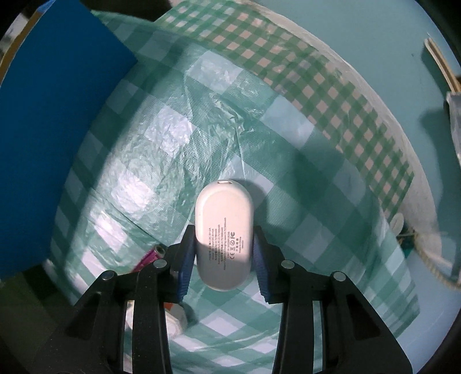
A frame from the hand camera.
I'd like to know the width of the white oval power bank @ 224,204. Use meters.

0.03 meters

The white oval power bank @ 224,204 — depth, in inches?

4 inches

